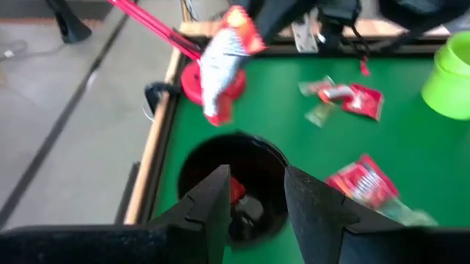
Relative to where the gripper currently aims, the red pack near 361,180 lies 7.7 inches right and 5.9 inches down.
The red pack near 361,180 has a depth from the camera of 15.4 inches.
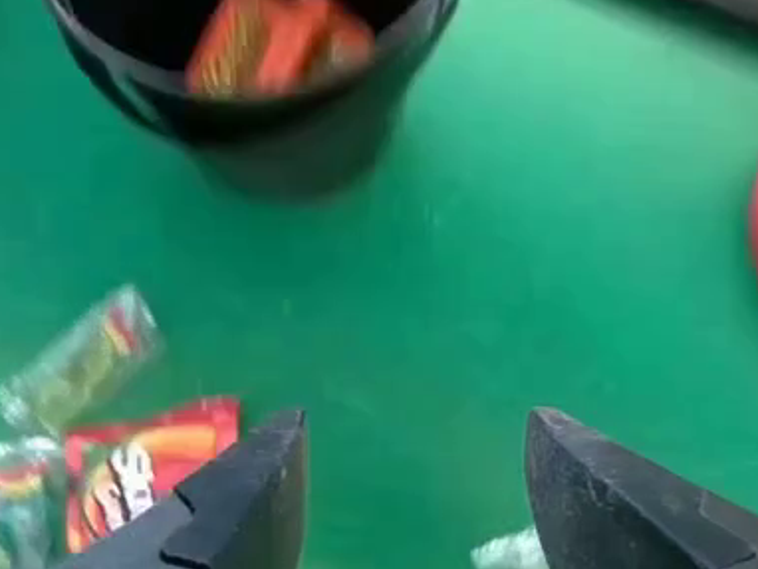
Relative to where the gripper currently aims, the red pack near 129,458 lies 4.5 inches left and 3.6 inches down.
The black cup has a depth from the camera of 9.1 inches.
